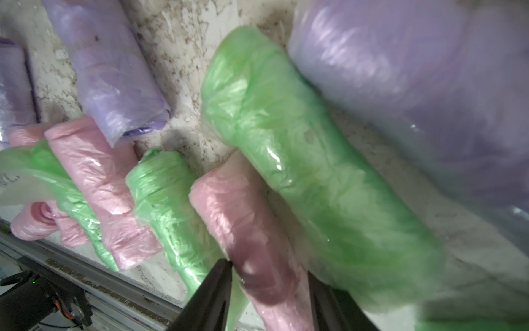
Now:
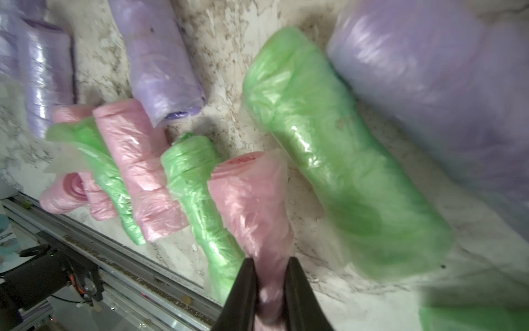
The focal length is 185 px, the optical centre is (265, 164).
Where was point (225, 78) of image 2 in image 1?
[190, 86]
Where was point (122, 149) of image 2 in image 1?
[82, 172]
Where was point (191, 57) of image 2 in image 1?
[152, 65]
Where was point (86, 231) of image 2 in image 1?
[69, 253]
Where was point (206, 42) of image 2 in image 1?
[165, 48]
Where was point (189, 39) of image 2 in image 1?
[147, 45]
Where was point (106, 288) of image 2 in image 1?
[94, 312]
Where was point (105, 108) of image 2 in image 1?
[58, 129]
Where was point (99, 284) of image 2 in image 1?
[87, 308]
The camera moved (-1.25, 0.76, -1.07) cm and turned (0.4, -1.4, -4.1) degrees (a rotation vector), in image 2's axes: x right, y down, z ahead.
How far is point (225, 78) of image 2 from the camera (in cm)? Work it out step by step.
In image 1: (190, 86)
Lens distortion: small, but non-square pixels can throw off triangulation
Estimated depth ≈ 12.3 cm
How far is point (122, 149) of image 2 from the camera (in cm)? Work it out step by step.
In image 1: (82, 172)
Lens distortion: small
With the camera's turn undone = (82, 172) rotated by (-0.4, 1.4, 4.1) degrees = (91, 160)
Shift in x = 91 - 122 = -31 px
Pixels from centre = 91 - 265 = -174 px
Depth = (focal length * move right - pixels from centre * move ahead) / shift = (185 * (-1.25) - (-174) * (-1.07)) / (-31) = (-231.25 - 186.18) / (-31) = -417.43 / (-31) = 13.5 cm
